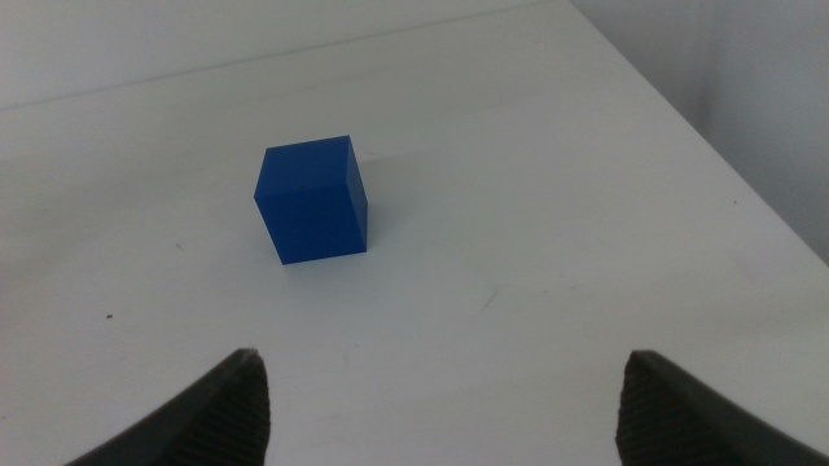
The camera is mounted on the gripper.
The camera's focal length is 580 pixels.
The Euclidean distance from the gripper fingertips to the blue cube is 210 millimeters.
